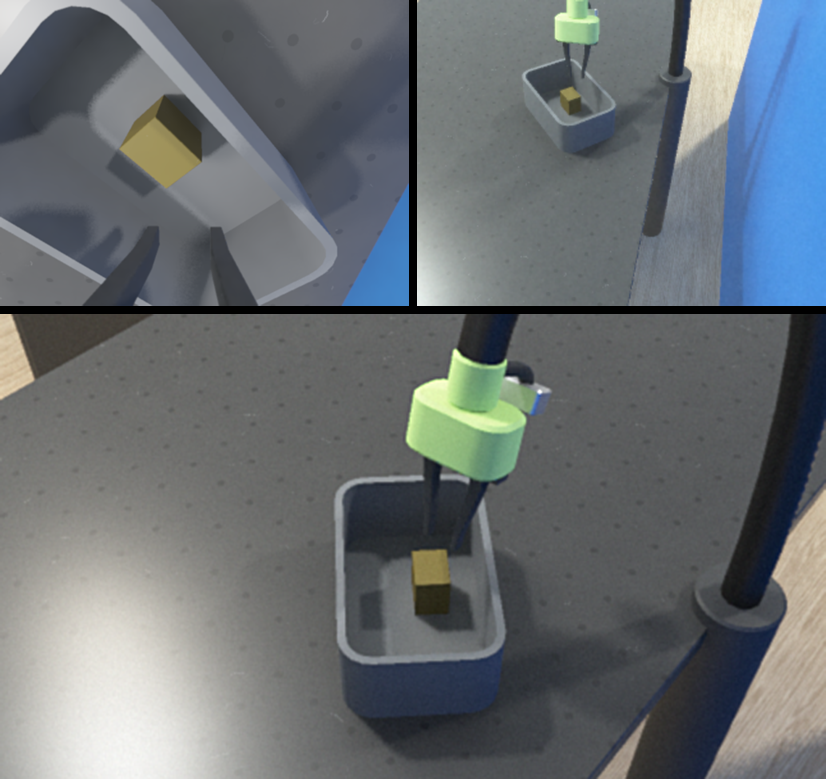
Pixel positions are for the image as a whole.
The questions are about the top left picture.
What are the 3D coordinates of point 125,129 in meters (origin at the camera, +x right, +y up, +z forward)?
(-0.065, 0.019, 0.215)

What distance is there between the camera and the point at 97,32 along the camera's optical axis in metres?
0.179

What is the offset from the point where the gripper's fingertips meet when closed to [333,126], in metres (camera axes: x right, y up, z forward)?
(0.119, 0.063, 0.093)

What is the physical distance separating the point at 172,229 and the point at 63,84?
168 mm

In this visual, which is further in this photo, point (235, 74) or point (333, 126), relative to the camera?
point (333, 126)

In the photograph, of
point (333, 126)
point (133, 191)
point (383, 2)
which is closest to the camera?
point (383, 2)

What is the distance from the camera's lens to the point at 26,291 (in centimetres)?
32.5

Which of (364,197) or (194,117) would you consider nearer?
(194,117)

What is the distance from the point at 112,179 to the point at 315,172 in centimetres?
18.8

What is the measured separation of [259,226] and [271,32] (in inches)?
6.64

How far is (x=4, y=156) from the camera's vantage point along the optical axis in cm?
17.7

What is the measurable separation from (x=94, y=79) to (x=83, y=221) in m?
0.107

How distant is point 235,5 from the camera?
175 mm

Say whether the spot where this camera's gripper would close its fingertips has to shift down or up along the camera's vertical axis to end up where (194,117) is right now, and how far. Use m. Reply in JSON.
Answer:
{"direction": "up", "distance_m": 0.070}

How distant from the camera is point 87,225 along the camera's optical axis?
0.198 m

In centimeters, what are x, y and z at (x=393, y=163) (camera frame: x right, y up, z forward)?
(17.4, -1.0, 24.1)

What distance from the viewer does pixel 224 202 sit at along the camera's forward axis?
255 mm

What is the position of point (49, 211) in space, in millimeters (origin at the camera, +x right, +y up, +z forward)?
(-107, -40, 181)

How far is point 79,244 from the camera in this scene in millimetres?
183

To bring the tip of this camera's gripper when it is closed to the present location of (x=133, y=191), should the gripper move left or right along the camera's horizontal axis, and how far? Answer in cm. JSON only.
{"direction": "left", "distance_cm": 5.7}

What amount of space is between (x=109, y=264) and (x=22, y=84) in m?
0.134

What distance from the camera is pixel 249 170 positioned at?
0.238 metres

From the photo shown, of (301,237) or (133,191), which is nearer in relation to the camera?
(301,237)

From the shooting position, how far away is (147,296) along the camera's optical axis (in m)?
0.203

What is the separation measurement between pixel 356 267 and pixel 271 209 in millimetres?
155

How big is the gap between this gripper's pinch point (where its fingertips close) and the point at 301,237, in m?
0.123

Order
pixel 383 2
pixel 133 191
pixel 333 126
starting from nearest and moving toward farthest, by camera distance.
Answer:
pixel 383 2 < pixel 333 126 < pixel 133 191
